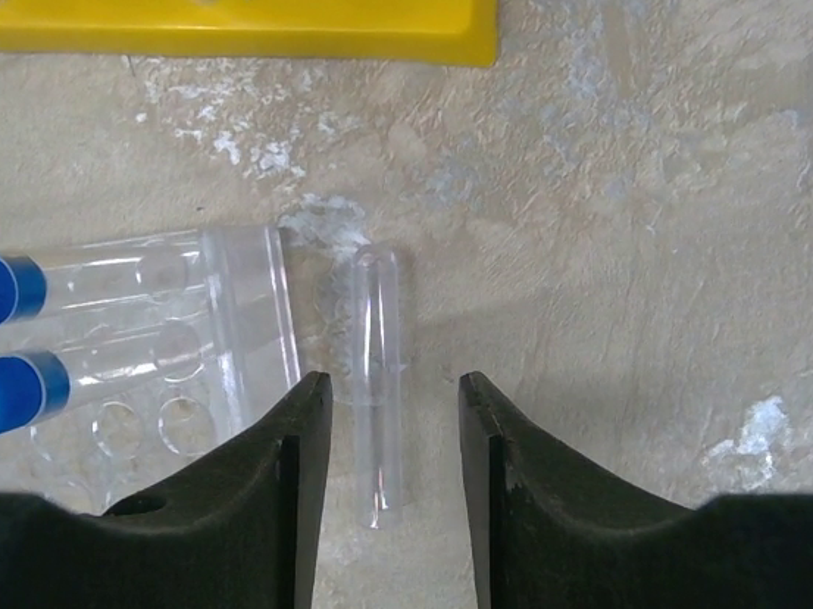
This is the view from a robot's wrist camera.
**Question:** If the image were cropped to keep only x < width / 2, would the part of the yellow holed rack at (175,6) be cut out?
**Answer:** no

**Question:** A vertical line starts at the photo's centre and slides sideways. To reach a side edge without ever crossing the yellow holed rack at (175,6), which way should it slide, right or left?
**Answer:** right

